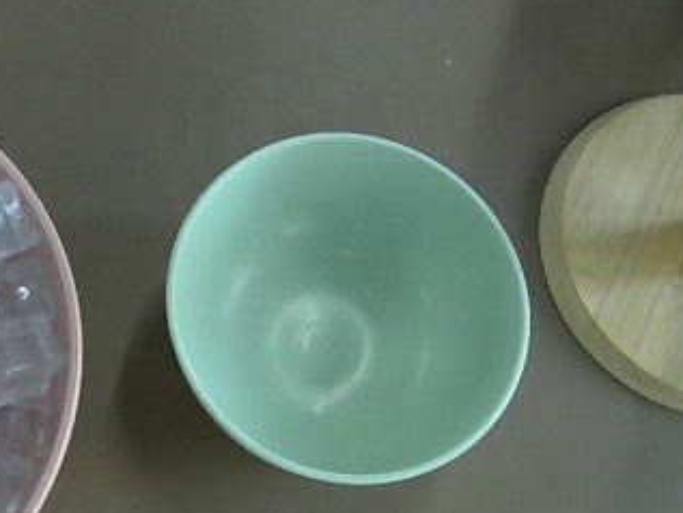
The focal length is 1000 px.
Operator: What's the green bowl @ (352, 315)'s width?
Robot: Just about 13.3 cm.
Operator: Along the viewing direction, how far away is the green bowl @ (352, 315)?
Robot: Roughly 40.6 cm.
